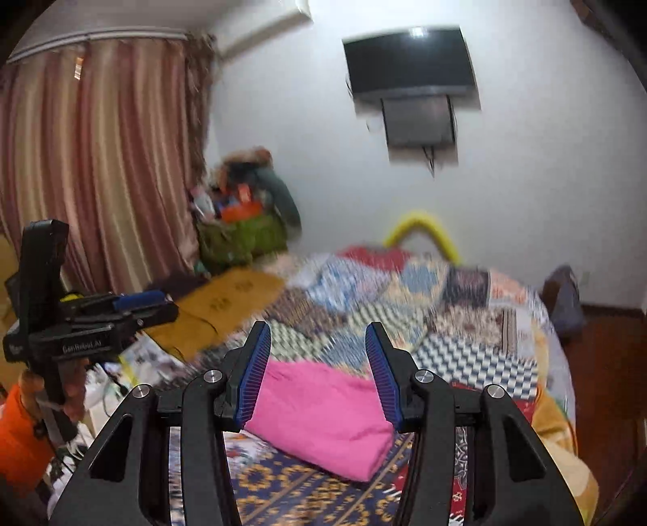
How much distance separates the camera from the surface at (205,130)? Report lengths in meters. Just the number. 1.811
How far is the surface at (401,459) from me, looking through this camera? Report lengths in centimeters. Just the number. 23.5
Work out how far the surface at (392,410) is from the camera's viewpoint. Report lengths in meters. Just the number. 0.071
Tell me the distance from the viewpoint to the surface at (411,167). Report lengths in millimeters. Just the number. 1311
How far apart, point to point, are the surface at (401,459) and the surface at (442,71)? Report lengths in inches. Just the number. 61.8
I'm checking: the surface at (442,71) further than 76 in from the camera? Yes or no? No
